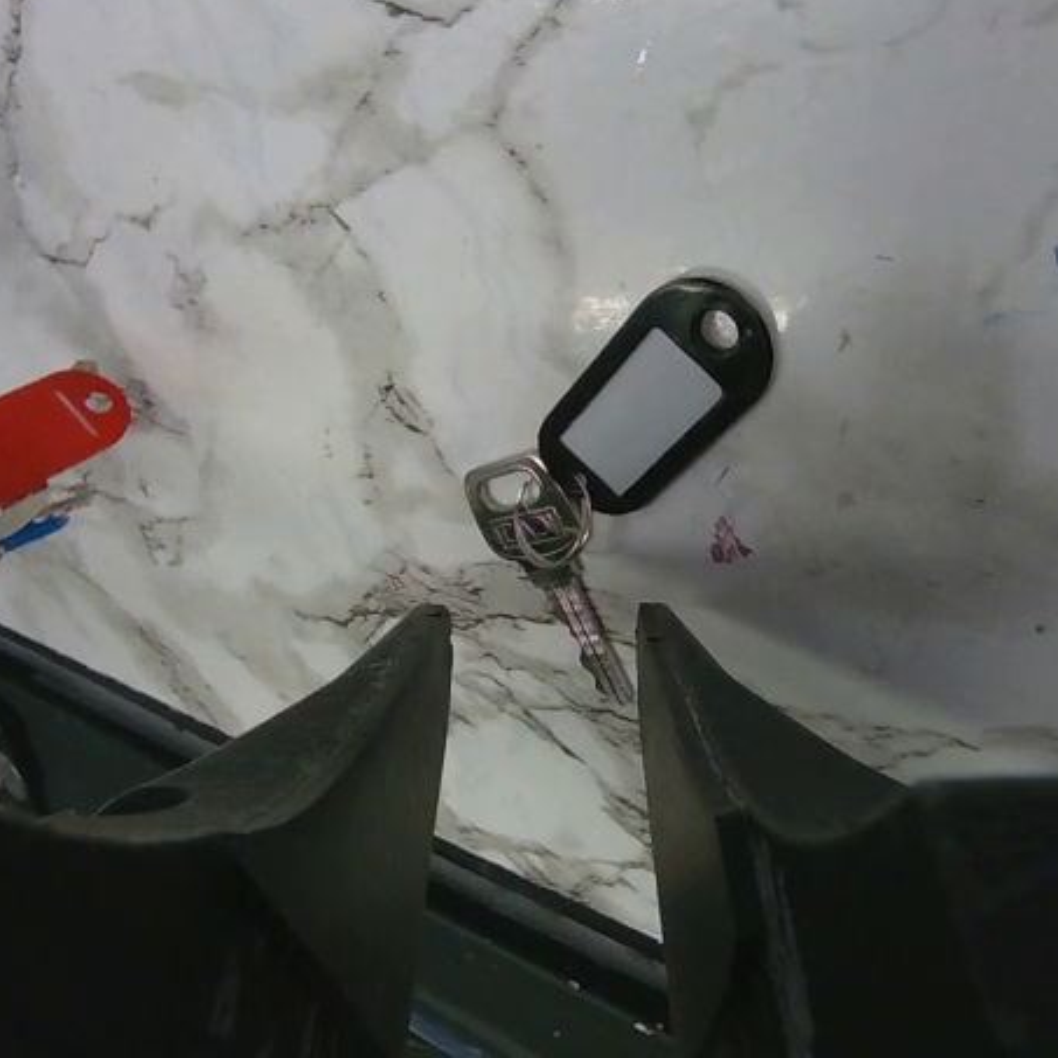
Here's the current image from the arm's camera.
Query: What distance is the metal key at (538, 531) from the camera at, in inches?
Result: 6.6 inches.
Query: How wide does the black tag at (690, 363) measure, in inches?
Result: 0.9 inches.
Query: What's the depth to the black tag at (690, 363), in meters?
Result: 0.135 meters.
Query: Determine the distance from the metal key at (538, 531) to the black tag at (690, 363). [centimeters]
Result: 4.9 centimeters.
